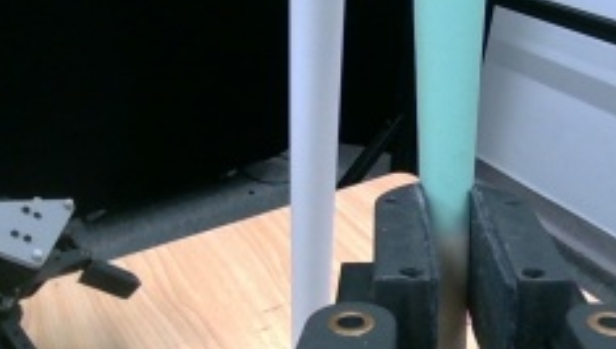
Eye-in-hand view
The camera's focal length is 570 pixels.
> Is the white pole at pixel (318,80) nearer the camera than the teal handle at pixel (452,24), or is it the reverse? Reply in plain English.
Looking at the white pole at pixel (318,80) and the teal handle at pixel (452,24), the camera sits closer to the teal handle.
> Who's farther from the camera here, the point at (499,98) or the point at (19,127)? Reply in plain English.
From the camera's viewpoint, the farther of the point at (499,98) and the point at (19,127) is the point at (499,98).
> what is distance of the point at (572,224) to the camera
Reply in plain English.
The depth of the point at (572,224) is 5.2 feet.
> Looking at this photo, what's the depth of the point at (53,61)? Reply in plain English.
The camera depth at the point at (53,61) is 4.6 feet.
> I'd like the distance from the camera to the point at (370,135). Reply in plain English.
The image puts the point at (370,135) at a depth of 6.1 feet.
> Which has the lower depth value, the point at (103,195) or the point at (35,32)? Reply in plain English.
Checking the point at (103,195) against the point at (35,32), the one with less depth is the point at (35,32).
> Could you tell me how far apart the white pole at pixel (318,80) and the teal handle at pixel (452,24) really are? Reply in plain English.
The 3D distance between the white pole at pixel (318,80) and the teal handle at pixel (452,24) comes to 0.4 feet.
